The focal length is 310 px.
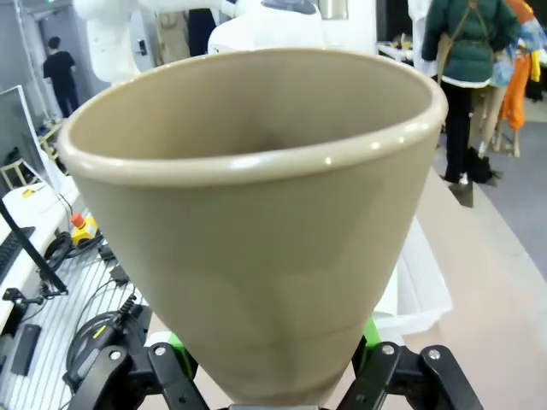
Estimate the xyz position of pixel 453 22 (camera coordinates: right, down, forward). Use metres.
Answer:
(0.942, -1.029, 1.215)

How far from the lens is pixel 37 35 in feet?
9.245

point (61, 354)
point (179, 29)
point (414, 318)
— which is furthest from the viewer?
point (179, 29)

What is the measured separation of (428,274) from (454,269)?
0.320ft

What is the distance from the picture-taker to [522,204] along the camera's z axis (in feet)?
5.563

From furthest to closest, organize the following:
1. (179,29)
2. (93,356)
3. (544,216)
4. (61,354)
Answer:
(179,29)
(544,216)
(61,354)
(93,356)

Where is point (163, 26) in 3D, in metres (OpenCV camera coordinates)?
(-1.296, -2.194, 2.946)

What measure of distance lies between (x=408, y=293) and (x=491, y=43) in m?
1.752

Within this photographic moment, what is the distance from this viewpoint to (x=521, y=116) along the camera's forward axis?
1.927 metres

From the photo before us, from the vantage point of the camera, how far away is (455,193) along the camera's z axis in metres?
1.851

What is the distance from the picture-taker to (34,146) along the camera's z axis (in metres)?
0.697

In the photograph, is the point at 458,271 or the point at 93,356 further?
the point at 93,356

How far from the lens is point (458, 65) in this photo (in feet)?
4.362

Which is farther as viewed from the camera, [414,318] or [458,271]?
[458,271]

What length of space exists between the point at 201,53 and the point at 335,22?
5.538ft

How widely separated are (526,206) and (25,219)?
281.5cm

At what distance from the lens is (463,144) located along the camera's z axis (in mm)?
1697

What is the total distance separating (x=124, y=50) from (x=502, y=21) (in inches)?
73.21

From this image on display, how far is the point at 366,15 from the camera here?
10.289ft

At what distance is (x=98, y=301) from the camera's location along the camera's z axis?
0.658 meters

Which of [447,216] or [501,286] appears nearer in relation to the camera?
[501,286]

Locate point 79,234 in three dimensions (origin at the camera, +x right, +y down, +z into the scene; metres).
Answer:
(-0.576, 0.052, 0.780)

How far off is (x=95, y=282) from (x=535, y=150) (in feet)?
11.269
